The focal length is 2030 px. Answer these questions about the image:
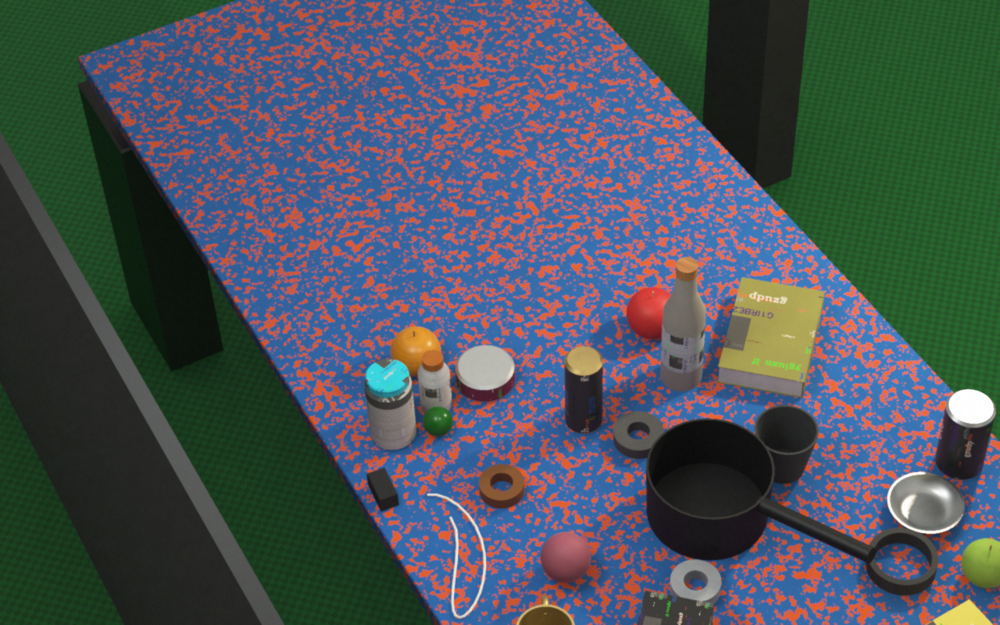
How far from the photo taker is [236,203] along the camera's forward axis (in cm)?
320.1

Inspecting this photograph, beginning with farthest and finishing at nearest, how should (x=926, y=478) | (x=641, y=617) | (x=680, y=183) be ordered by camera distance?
(x=680, y=183) → (x=926, y=478) → (x=641, y=617)

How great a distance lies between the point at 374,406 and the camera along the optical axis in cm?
278.8

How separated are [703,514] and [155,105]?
1210 mm

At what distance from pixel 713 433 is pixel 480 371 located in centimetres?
35.4

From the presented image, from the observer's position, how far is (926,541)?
8.835 ft

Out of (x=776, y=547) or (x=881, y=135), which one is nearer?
(x=776, y=547)

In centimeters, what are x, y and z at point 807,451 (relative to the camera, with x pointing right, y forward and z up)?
(41.4, 273.5, -18.7)

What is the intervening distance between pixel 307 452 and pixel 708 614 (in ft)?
4.357

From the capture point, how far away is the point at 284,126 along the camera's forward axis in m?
3.319

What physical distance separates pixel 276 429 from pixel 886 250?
126.1 centimetres

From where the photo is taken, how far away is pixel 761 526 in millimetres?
2714

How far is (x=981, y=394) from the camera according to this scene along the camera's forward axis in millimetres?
2734

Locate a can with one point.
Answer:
(965,434)

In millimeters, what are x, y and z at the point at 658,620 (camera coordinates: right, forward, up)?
(200, 2573, -390)

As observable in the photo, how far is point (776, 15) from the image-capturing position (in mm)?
3832

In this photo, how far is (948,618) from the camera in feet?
8.352

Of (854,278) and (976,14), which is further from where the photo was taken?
(976,14)
